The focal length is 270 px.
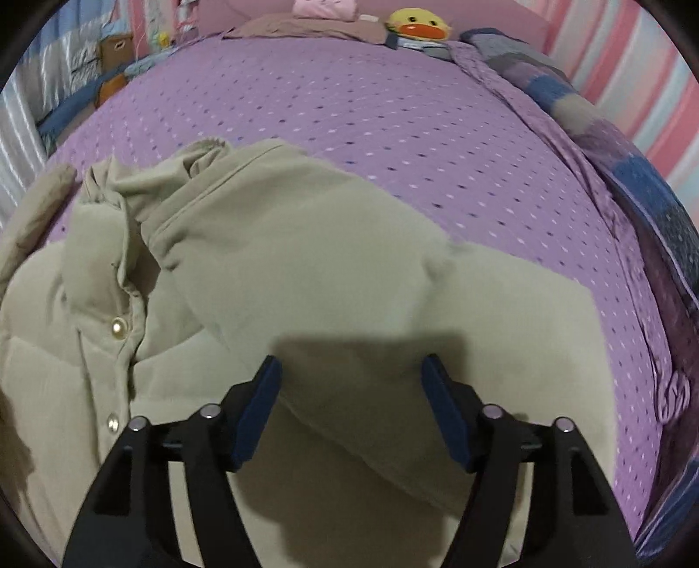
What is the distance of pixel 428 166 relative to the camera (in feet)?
1.03

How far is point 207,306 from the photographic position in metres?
0.14

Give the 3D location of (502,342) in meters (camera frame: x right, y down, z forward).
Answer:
(0.074, 0.027, 0.116)

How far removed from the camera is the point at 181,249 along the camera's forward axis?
0.474 feet

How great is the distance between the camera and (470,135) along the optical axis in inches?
15.27

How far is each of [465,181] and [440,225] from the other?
10.5cm

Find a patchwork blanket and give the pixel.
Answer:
(633,174)

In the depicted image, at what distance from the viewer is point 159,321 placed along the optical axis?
14.3 centimetres

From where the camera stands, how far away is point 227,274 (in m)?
0.14

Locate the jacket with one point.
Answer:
(88, 349)

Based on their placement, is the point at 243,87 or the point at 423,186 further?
the point at 243,87

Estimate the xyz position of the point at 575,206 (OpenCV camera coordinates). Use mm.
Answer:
(415, -151, 353)

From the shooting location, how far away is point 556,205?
1.103 ft

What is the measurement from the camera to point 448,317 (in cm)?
12.4

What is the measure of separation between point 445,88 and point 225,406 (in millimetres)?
753

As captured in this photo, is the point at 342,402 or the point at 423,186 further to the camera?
the point at 423,186

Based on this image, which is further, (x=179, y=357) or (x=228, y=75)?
(x=228, y=75)

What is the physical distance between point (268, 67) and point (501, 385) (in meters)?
0.72

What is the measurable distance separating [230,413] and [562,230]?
443 millimetres
